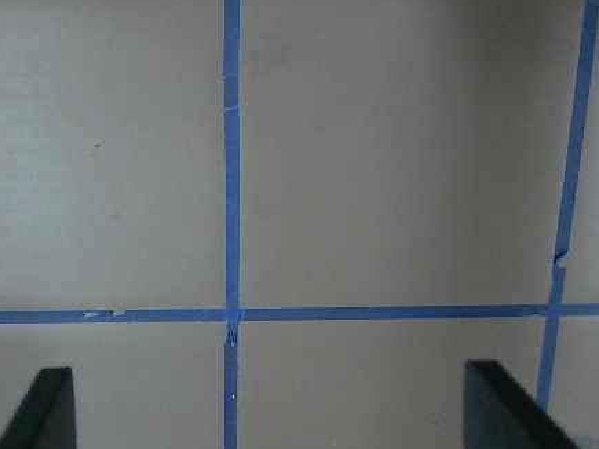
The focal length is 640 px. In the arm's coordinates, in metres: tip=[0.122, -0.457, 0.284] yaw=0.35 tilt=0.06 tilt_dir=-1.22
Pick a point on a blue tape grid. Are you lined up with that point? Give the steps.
Blue tape grid: pixel (230, 149)
Where the gripper would land: (235, 161)
Gap right in the image ≈ -0.003 m
Gap up in the image ≈ 0.009 m
Image right, in the arm's axes = (cos(yaw), sin(yaw)) = (cos(0.35), sin(0.35)) = (0.939, 0.343)
Image up, in the arm's axes = (-sin(yaw), cos(yaw)) = (-0.343, 0.939)
Move = gap right · image right + gap up · image up = -0.003 · (0.939, 0.343) + 0.009 · (-0.343, 0.939) = (-0.006, 0.007) m
Goal = tip + move = (0.122, -0.457) + (-0.006, 0.007) = (0.116, -0.450) m
Length of the move = √((-0.006)² + 0.007²) = 0.009 m
Lined up (within 0.02 m)? 0.009 < 0.02, so yes
